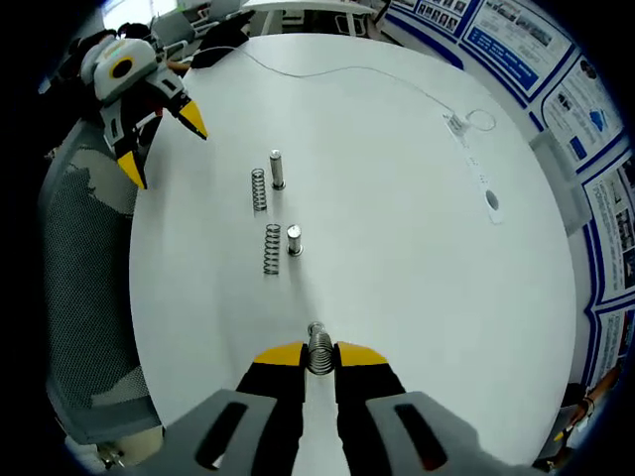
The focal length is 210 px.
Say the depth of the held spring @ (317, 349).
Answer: The distance from the camera to the held spring @ (317, 349) is 0.11 m.
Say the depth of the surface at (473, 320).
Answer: The distance from the camera to the surface at (473, 320) is 0.22 m.
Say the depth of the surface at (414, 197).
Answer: The distance from the camera to the surface at (414, 197) is 0.26 m.
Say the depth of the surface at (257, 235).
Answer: The distance from the camera to the surface at (257, 235) is 0.22 m.
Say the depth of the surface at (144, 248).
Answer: The distance from the camera to the surface at (144, 248) is 0.20 m.
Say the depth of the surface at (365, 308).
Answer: The distance from the camera to the surface at (365, 308) is 0.21 m.
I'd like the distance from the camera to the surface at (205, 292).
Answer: The picture puts the surface at (205, 292) at a depth of 0.20 m.
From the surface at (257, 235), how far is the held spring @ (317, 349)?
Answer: Going straight from the surface at (257, 235) to the held spring @ (317, 349) covers 0.15 m.
